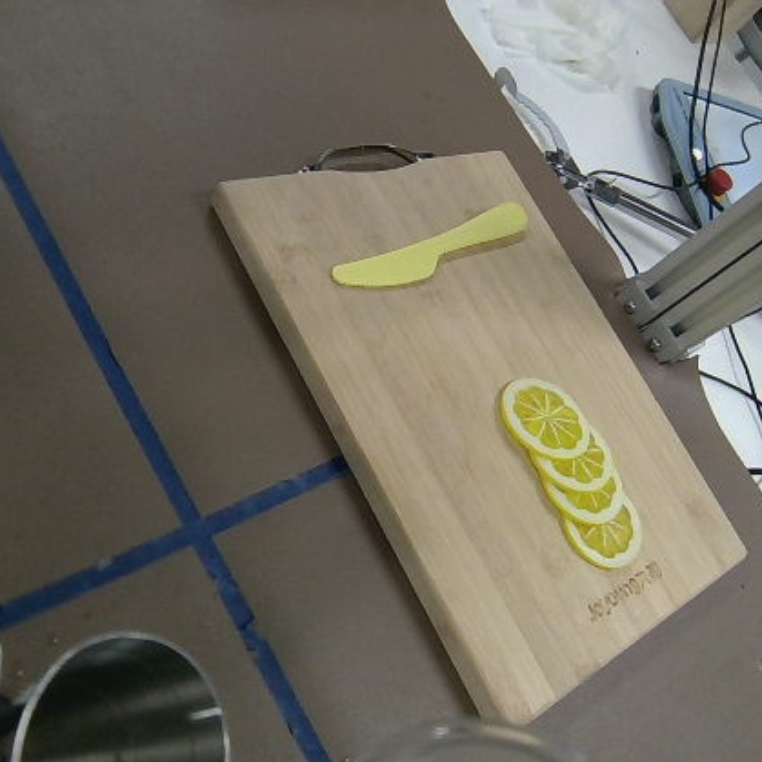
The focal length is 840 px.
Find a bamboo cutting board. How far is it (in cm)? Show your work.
Location: (408, 368)
Endpoints: (367, 173), (621, 648)
Apparent span = √((621 − 367)² + (648 − 173)²) = 539 px
True span ≈ 32.1 cm
Distance = focal length × true span ÷ apparent span = 840 × 32.1 ÷ 539 = 50.0 cm
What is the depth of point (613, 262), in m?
0.635
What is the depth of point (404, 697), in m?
0.406
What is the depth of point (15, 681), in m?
0.327
